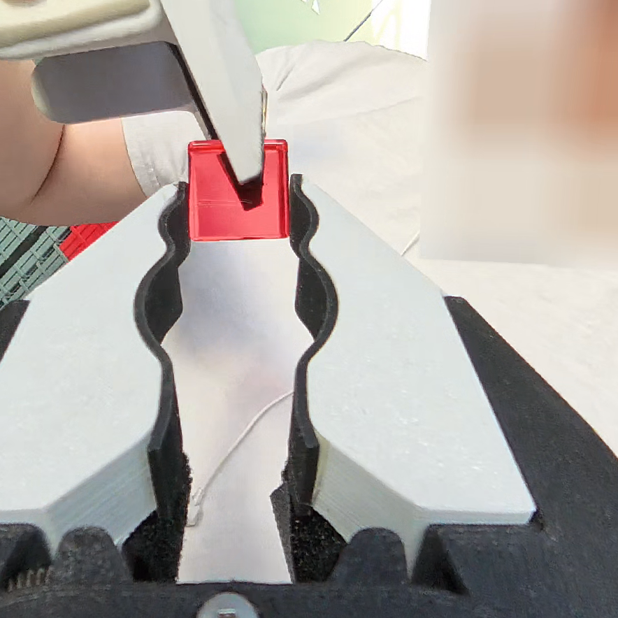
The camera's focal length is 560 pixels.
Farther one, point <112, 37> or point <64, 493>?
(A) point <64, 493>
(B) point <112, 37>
(B) point <112, 37>
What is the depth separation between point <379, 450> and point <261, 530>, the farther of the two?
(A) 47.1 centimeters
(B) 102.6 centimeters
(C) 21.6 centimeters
(C) 21.6 centimeters
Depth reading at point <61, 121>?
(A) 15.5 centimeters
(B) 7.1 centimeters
(A) 15.5 centimeters
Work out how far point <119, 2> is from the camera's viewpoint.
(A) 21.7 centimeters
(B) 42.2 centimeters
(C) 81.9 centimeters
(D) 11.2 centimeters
(D) 11.2 centimeters
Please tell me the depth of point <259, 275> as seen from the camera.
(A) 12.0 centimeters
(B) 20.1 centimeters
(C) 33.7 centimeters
(C) 33.7 centimeters
